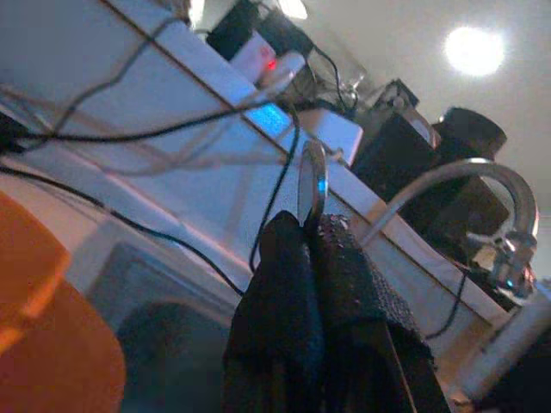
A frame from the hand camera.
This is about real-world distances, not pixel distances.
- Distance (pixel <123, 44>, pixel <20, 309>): 32 cm.
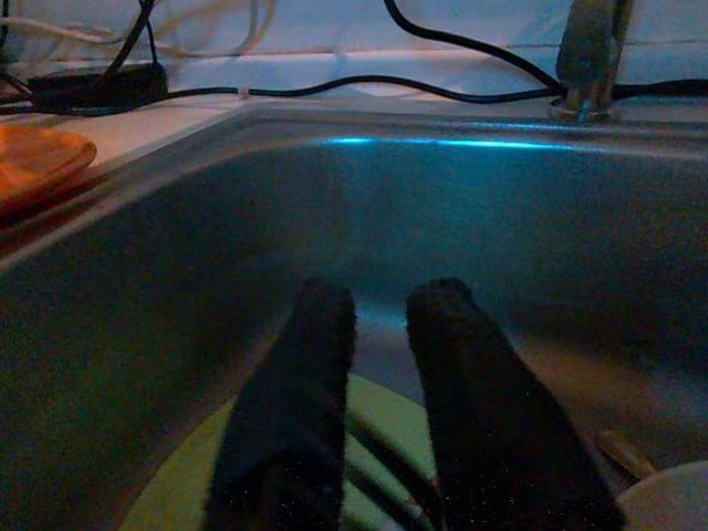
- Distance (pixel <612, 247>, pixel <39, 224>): 32 cm.
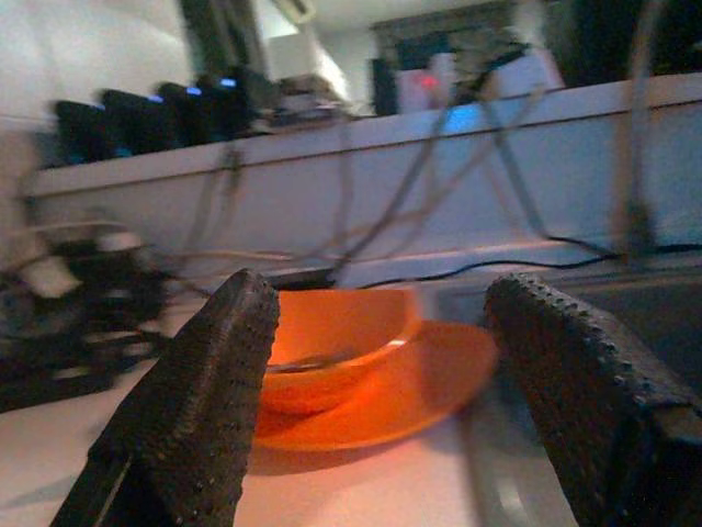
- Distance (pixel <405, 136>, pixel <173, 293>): 42 cm.
